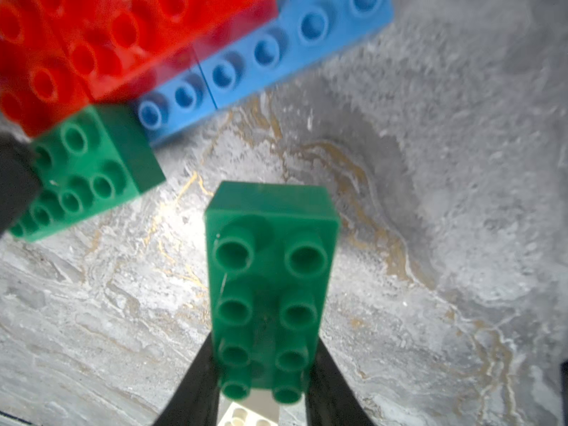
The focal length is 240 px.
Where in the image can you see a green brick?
(268, 279)

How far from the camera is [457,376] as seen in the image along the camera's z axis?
6.04 inches

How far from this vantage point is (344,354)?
0.503 feet

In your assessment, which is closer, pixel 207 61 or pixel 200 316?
pixel 207 61

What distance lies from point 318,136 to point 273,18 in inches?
1.84

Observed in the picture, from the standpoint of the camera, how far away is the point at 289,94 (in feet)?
0.344

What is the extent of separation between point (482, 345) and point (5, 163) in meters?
0.224

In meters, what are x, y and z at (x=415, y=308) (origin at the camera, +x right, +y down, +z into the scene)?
(0.072, 0.049, 0.139)

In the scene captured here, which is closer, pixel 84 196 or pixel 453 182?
pixel 84 196

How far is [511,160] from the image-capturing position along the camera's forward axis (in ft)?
0.362

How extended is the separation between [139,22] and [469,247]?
159 mm

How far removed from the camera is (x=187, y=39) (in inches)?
2.61

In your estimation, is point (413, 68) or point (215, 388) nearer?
point (215, 388)

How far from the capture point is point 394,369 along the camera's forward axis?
155mm

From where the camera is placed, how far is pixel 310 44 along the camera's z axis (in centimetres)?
7.9

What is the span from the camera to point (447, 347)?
14.7 centimetres

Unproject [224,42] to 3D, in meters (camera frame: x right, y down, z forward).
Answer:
(-0.020, -0.054, 0.078)

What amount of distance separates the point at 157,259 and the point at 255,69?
0.372 feet
